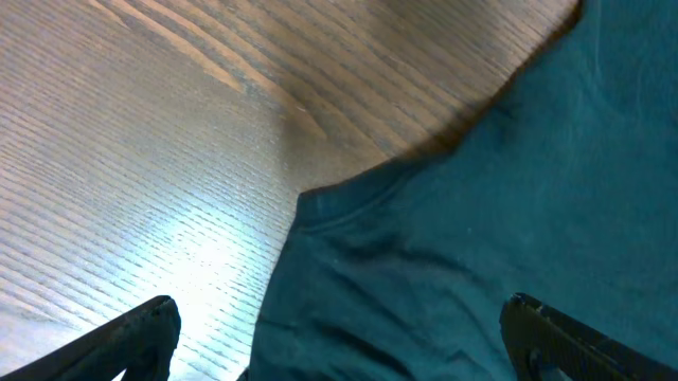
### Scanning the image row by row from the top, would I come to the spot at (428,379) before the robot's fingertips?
no

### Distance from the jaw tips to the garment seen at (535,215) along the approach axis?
15.0 centimetres

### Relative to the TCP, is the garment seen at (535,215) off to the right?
yes

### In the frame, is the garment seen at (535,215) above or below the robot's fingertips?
above

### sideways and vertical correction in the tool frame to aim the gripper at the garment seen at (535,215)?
right by 14.5 centimetres / down by 5.6 centimetres

